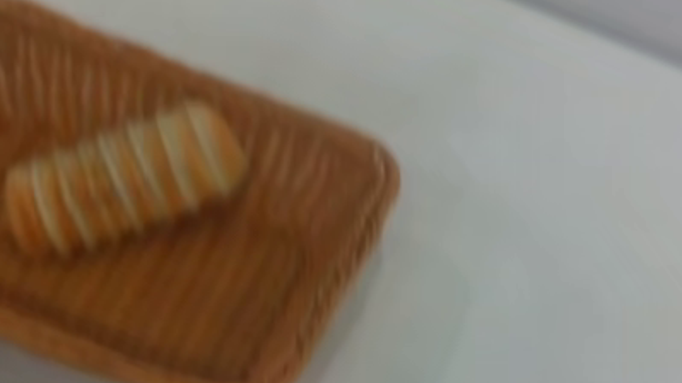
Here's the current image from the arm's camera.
Q1. How long is the long bread at <125, 176> please?
A1. 0.141 m

